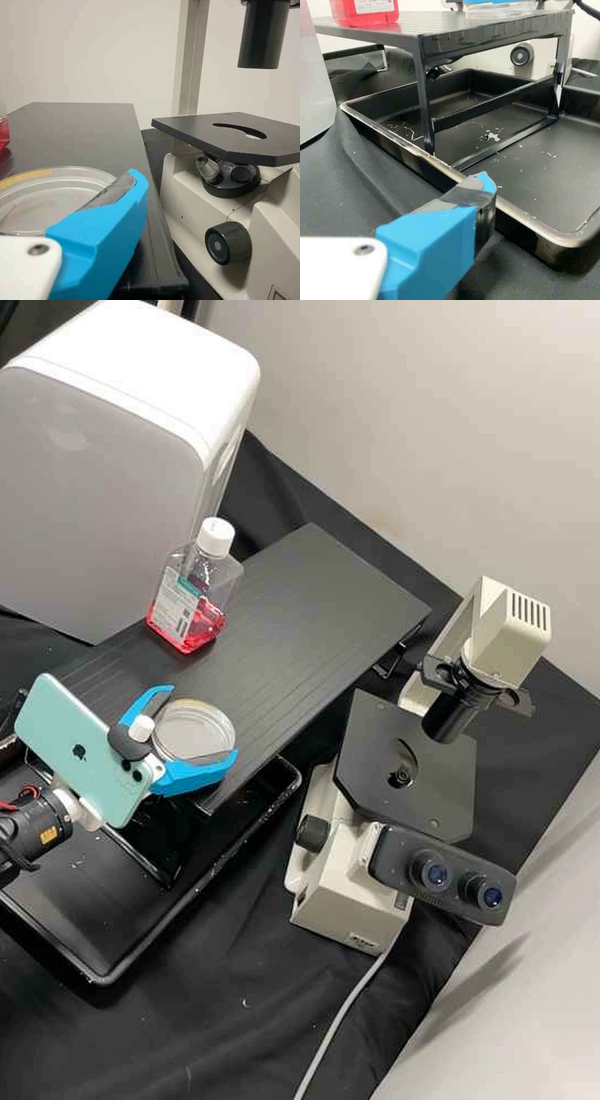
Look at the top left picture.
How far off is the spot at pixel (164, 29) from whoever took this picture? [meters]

1.050 m

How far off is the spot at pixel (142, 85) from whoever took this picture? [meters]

1.109 m

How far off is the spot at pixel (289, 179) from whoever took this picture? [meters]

0.286 m

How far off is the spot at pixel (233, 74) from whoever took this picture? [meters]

1.101 m

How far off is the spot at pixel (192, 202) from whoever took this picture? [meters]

0.391 m

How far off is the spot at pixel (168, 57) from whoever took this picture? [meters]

1.083 m

